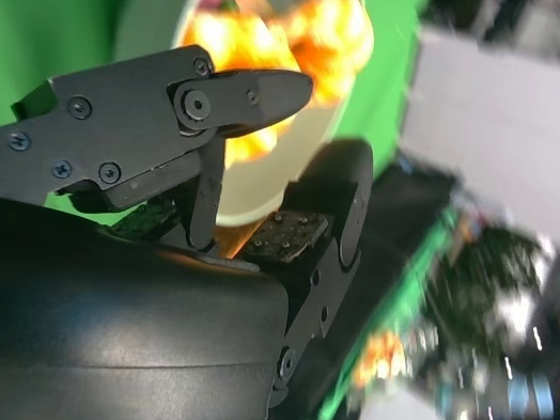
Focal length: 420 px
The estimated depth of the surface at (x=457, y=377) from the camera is 1.176 meters.
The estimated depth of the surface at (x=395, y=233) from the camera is 1.145 meters.
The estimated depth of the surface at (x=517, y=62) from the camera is 2.108 meters.
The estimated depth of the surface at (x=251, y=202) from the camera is 0.330 meters.
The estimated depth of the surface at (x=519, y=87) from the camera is 2.162 meters.
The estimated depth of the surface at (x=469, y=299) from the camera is 4.312 meters.
